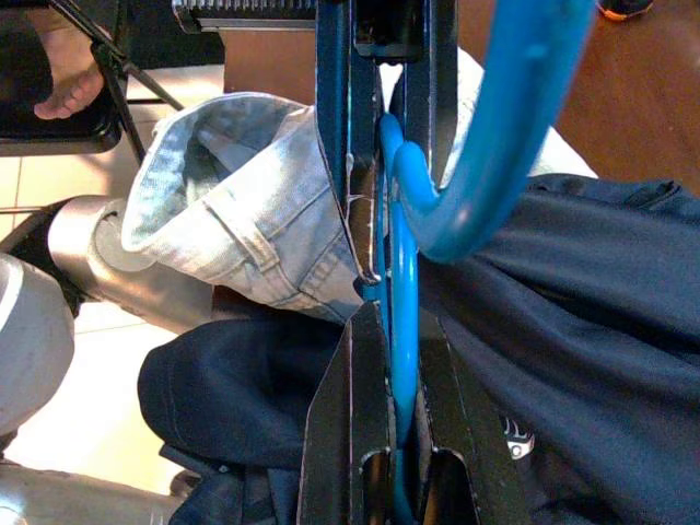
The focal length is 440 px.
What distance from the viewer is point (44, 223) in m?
0.350

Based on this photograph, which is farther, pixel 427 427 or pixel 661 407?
pixel 661 407

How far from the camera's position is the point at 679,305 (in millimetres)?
182

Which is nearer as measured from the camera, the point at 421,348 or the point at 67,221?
the point at 421,348

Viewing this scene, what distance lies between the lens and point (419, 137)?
0.368 feet

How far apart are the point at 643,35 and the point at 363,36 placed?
1.307ft

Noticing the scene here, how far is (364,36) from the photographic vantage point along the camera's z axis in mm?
112

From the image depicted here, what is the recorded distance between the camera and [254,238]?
0.682 feet

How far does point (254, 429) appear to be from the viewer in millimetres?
205

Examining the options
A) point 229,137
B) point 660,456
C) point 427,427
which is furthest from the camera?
point 229,137

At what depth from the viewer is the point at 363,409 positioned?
6.9 cm

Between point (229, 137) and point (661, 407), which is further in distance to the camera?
point (229, 137)

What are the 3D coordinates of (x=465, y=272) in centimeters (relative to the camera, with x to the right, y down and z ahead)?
(4.9, 0.7, 19.3)

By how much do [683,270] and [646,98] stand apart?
0.774ft

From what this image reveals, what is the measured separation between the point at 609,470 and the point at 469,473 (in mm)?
148

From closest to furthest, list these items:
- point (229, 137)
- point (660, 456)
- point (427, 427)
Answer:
point (427, 427) → point (660, 456) → point (229, 137)

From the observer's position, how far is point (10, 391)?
0.870 feet

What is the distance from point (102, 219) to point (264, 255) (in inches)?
7.88

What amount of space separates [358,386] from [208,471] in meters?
0.181

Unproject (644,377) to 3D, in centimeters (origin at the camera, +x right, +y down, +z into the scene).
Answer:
(11.3, 4.7, 17.3)

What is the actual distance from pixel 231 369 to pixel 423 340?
0.167 metres

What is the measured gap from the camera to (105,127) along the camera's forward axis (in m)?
0.780

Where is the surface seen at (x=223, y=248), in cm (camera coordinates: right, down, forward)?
(-6.0, -0.4, 20.7)
